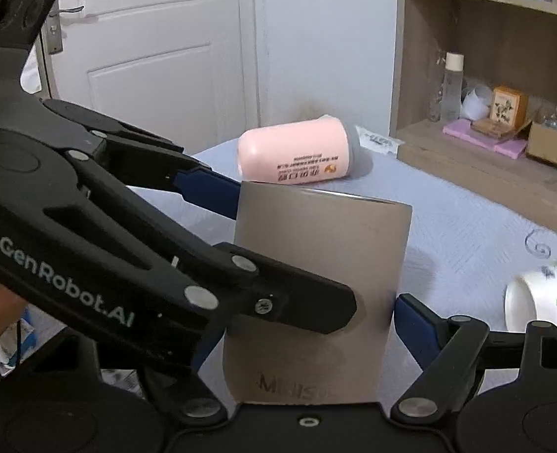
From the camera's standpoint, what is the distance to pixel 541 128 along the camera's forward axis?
0.55 metres

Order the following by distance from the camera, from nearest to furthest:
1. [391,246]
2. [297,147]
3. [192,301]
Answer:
[192,301] → [391,246] → [297,147]

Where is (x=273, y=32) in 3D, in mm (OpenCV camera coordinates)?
(-32, -758, 1301)

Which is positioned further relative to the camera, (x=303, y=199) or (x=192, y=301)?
(x=303, y=199)

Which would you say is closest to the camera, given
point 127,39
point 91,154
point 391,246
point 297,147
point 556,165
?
point 91,154

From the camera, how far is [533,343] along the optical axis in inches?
2.67

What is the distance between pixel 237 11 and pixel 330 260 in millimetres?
1398

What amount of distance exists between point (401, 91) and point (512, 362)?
0.69 metres

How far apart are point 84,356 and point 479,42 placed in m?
0.93

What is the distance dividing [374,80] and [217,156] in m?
0.83

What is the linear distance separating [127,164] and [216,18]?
4.241 feet

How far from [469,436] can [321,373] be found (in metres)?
0.07

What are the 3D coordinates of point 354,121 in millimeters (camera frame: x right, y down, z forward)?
(261, -365, 1216)

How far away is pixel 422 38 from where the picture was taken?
2.076 ft

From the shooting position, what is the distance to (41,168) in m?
0.07

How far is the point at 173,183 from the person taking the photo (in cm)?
17.2

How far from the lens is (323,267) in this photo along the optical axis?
11.7cm

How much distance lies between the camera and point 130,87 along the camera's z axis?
1.13 metres

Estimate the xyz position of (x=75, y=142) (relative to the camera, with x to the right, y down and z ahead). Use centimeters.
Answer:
(-6.3, -2.5, 9.9)

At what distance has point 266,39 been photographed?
1346mm

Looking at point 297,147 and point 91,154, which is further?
point 297,147

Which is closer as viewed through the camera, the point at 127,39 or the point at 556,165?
the point at 556,165

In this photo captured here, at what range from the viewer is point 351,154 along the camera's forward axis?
347 millimetres
